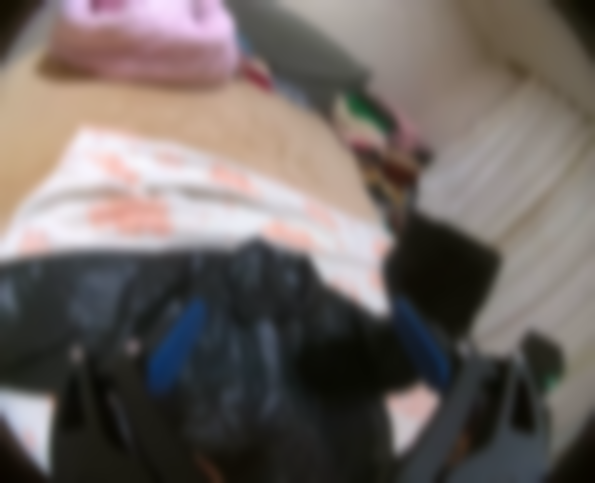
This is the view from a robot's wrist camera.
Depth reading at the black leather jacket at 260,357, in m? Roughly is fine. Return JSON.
{"value_m": 0.30}
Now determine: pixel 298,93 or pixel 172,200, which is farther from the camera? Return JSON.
{"value": "pixel 298,93"}
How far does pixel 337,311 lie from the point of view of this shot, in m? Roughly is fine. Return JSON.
{"value_m": 0.44}
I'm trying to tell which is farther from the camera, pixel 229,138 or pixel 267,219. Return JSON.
{"value": "pixel 229,138"}
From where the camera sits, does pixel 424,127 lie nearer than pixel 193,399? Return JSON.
{"value": false}
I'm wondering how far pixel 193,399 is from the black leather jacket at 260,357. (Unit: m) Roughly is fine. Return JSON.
{"value_m": 0.12}
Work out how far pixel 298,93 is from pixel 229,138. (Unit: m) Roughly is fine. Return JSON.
{"value_m": 1.26}
